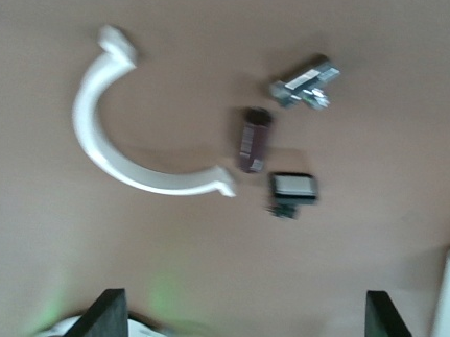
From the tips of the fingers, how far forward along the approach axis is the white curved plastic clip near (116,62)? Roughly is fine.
About 17 cm.
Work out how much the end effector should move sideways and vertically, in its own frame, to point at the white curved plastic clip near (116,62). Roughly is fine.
11 cm to the left and 13 cm up.
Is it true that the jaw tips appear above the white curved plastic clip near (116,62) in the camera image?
No.
